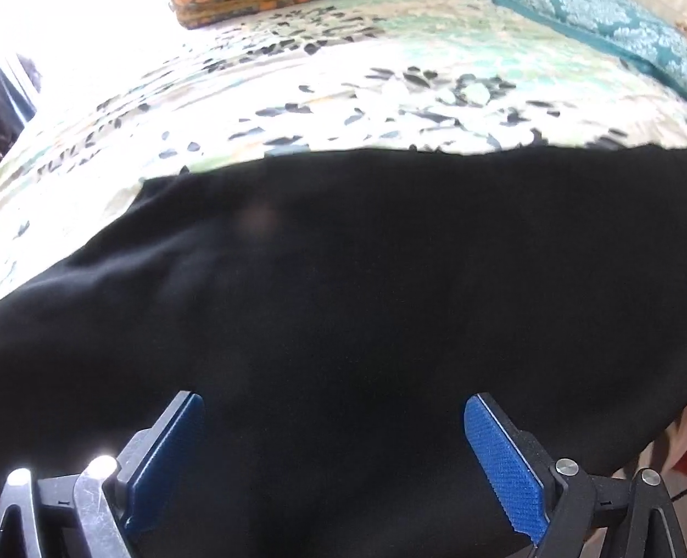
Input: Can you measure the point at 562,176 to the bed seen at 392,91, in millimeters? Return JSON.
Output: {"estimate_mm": 189}
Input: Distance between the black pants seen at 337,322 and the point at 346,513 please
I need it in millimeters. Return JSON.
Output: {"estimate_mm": 76}
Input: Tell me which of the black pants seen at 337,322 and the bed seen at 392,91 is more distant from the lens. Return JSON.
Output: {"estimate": "bed"}
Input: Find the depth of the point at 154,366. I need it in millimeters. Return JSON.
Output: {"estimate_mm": 134}
